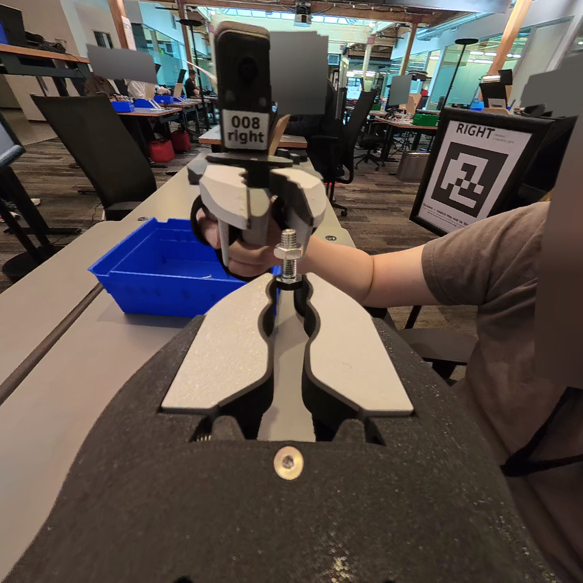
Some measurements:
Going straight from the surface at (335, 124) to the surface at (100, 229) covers 176.6 cm.
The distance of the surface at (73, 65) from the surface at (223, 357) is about 328.1 cm.
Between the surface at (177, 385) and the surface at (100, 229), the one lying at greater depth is the surface at (100, 229).
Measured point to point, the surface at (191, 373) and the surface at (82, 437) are 34.4 cm apart.
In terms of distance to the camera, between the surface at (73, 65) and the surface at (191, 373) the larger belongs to the surface at (73, 65).
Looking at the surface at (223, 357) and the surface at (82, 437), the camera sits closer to the surface at (223, 357).
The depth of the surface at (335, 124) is 181.1 cm.
